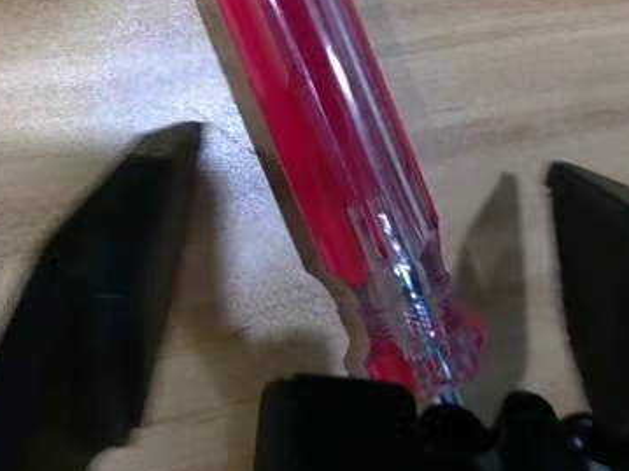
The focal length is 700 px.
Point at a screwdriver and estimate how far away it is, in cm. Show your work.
Location: (325, 132)
Edges: (288, 185), (407, 137)
Apparent span = √((407 - 288)² + (185 - 137)²) = 128 px
Real span ≈ 2.0 cm
Depth = focal length · real span / apparent span = 700 · 2.0 / 128 = 10.9 cm
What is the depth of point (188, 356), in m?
0.118
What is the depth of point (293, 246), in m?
0.124
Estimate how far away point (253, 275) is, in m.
0.122
